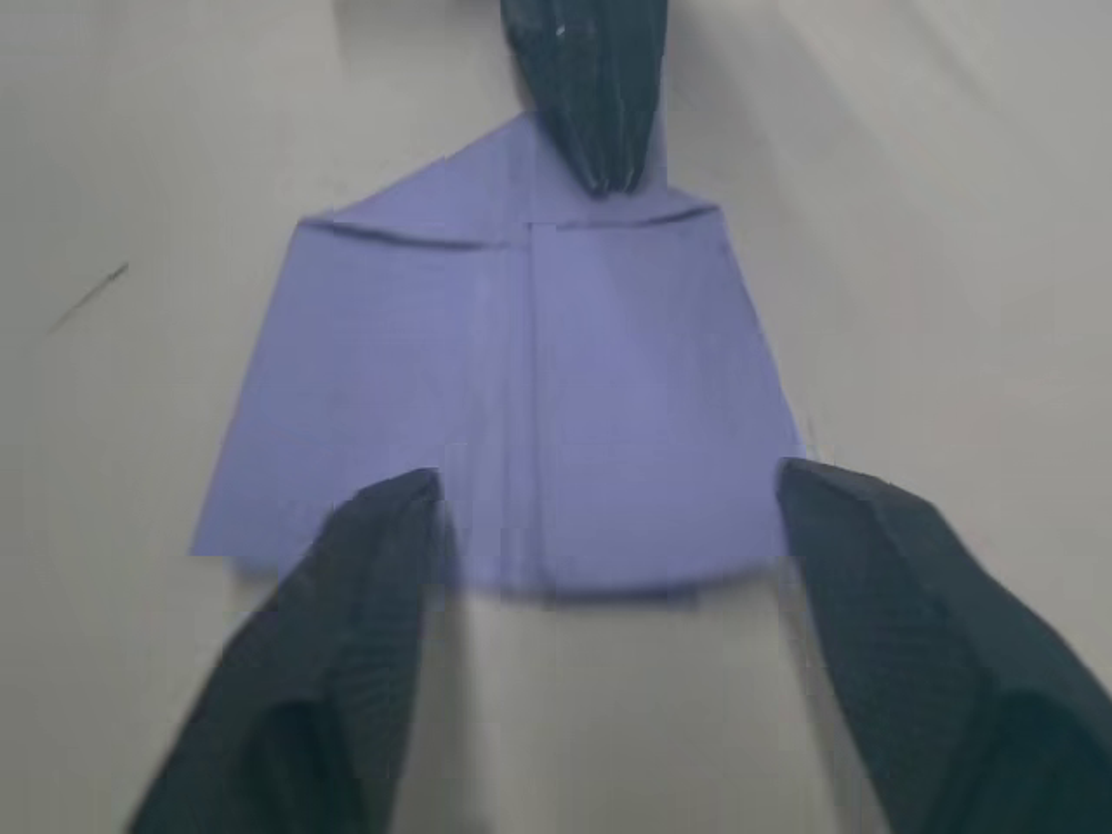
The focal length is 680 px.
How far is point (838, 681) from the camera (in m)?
0.087
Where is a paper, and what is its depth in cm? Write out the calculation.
Pixel: (542, 343)
Endpoints: (260, 333), (775, 375)
Span in pixels = sqrt((775 - 260)^2 + (375 - 333)^2) = 517 px
Physical span: about 9.3 cm
Depth = focal length * physical span / span in pixels = 680 * 9.3 / 517 = 12.2 cm
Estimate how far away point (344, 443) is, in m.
0.111
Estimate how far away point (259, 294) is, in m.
0.127
